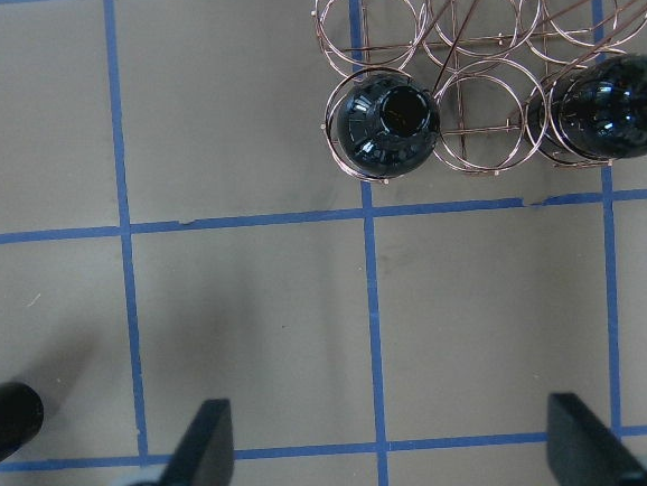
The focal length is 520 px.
What depth does the camera see the basket seen at column 479, row 16 at?
(1) 74 cm
(2) 51 cm
(3) 107 cm
2
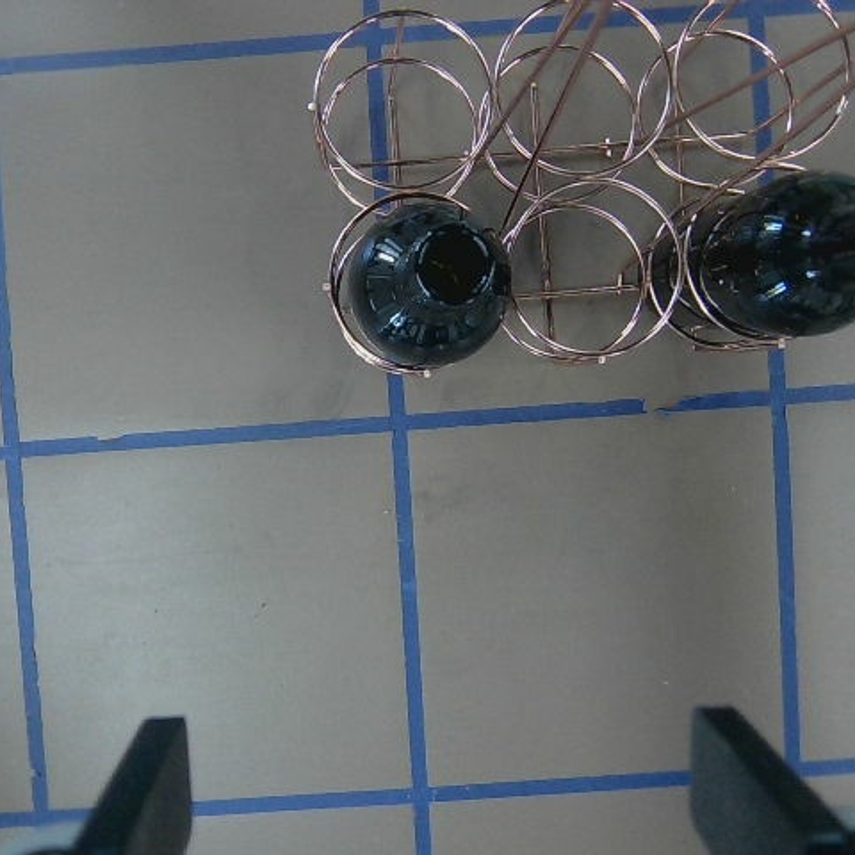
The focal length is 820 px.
What depth does the camera see the wine basket seen at column 565, row 214 at?
(1) 102 cm
(2) 203 cm
(3) 51 cm
3
